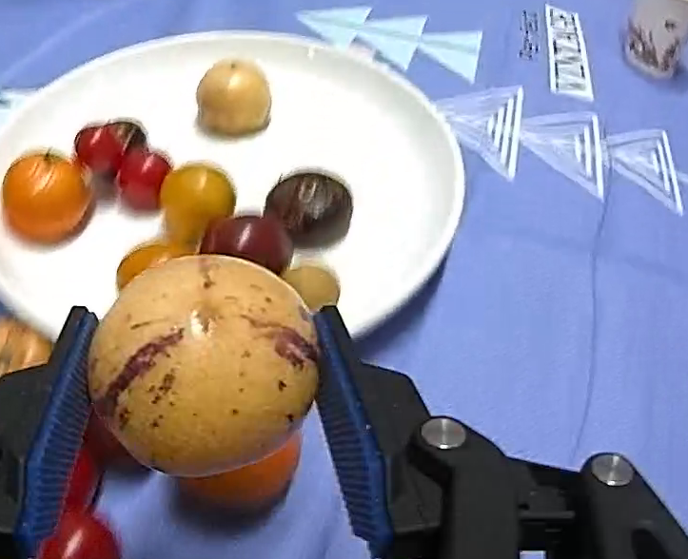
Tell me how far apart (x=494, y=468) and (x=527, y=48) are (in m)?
0.460

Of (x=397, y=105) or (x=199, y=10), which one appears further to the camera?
(x=199, y=10)

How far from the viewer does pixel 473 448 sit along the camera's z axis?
79mm

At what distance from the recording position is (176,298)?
0.322 ft

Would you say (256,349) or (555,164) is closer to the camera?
(256,349)

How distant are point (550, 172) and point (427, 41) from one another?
176mm

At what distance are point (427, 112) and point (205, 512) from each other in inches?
9.31

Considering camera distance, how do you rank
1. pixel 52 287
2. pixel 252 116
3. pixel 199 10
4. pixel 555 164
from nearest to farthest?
pixel 52 287, pixel 252 116, pixel 555 164, pixel 199 10

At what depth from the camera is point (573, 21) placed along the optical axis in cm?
50.6

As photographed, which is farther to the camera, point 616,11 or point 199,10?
point 616,11

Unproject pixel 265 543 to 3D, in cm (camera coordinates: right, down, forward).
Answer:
(-2.4, 9.9, 20.2)

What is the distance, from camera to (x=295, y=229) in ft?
0.900

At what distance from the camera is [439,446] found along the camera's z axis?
0.079m

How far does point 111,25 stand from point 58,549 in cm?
44.1

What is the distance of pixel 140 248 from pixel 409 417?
0.177 meters

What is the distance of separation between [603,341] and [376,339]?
11.5cm

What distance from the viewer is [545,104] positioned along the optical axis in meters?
0.404

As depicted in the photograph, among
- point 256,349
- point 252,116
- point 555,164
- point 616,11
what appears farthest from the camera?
point 616,11

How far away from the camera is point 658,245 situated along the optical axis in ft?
1.030

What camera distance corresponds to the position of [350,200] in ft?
0.944

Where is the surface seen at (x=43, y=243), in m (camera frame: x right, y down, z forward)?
(-0.152, -0.015, 0.270)

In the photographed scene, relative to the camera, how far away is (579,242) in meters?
0.313

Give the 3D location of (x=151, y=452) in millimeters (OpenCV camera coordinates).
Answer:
(-32, 31, 96)
